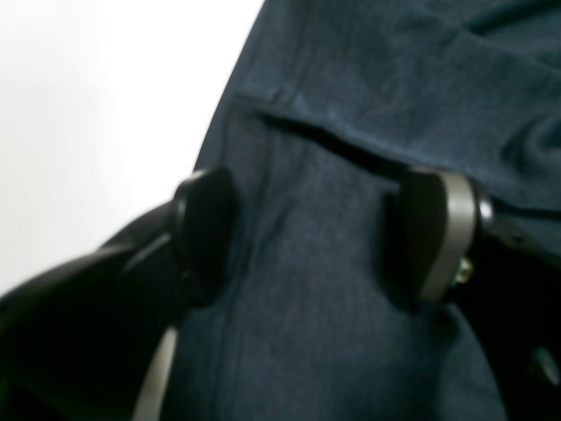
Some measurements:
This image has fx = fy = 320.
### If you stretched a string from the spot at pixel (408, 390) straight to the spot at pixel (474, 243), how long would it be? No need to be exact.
5cm

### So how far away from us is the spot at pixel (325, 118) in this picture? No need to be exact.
11cm

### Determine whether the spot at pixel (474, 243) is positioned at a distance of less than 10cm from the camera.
yes

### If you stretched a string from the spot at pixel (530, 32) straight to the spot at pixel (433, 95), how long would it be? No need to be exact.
6cm

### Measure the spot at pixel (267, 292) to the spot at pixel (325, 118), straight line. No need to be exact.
6cm

